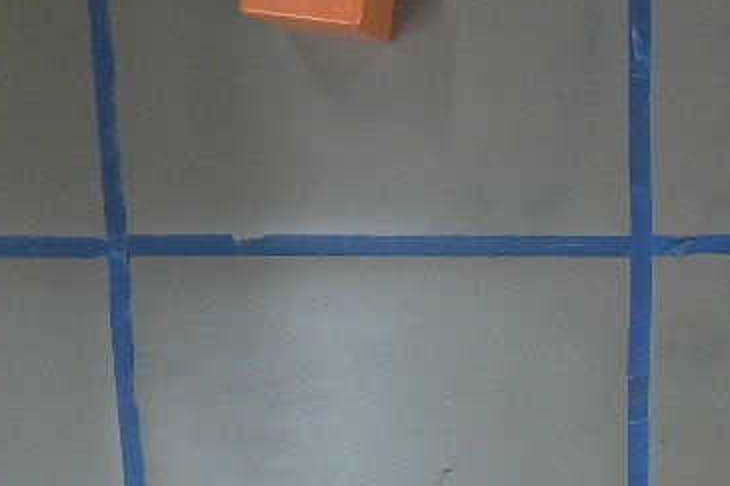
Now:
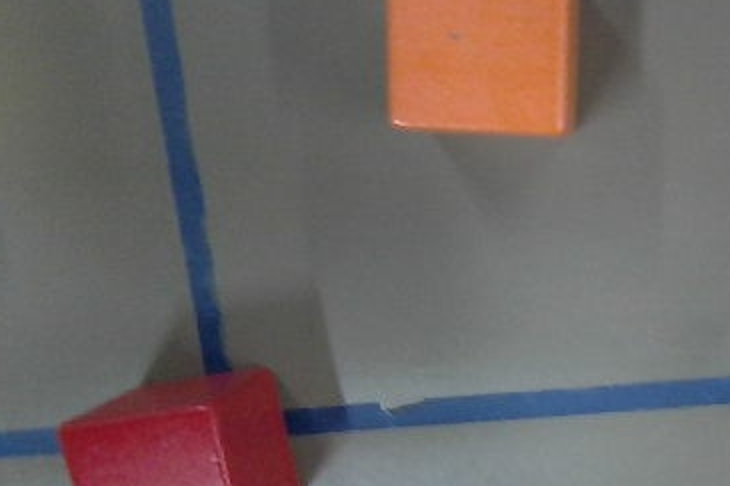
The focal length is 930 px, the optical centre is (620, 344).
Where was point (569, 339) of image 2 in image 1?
[378, 196]
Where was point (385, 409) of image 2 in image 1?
[236, 240]
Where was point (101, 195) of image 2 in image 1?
[38, 59]
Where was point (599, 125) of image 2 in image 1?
[409, 39]
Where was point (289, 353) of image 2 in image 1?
[168, 190]
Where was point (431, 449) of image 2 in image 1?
[270, 273]
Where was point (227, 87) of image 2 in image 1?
out of view
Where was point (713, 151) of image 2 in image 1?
[490, 64]
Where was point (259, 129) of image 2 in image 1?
[159, 19]
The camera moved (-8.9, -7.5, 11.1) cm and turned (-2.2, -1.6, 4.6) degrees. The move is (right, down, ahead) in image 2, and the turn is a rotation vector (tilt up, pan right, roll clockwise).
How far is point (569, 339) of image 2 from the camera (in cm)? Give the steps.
Same point in image 1: (378, 196)
Lens distortion: small
Without the rotation = (378, 196) rotated by (2.2, 1.6, -4.6) degrees = (392, 179)
Parallax in x = 392 − 569 = -177 px
Pixels from centre = 392 − 620 = -228 px
Depth = (focal length × move right − pixels from centre × move ahead) / parallax = (930 × (-8.9) − (-228) × 11.1) / (-177) = (-8277 − (-2530.8)) / (-177) = -5746.2 / (-177) = 32.5 cm
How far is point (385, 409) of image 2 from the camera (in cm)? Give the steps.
Same point in image 1: (236, 240)
Lens distortion: small
Without the rotation = (236, 240) rotated by (2.2, 1.6, -4.6) degrees = (256, 235)
Parallax in y = 235 − 409 = -174 px
Pixels from centre = 235 − 344 = -109 px
Depth = (focal length × move down − pixels from centre × move ahead) / parallax = (930 × (-7.5) − (-109) × 11.1) / (-174) = (-6975 − (-1209.9)) / (-174) = -5765.1 / (-174) = 33.1 cm
